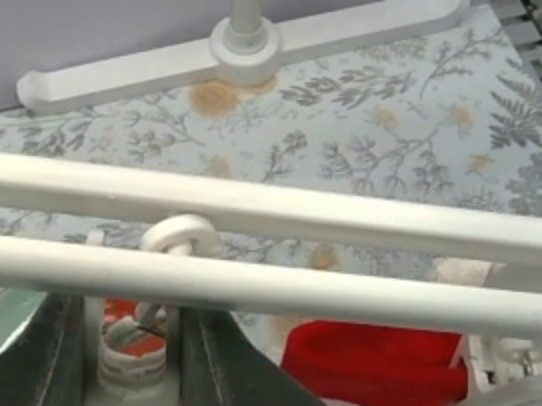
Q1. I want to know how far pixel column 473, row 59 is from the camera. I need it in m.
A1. 0.675 m.

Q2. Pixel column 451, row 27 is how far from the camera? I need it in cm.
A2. 68.8 cm.

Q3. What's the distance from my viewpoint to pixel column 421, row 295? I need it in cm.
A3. 12.2 cm.

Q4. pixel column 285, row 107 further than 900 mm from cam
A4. No.

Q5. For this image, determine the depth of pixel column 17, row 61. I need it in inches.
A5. 23.9 in.

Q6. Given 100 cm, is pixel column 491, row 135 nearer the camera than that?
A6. Yes.

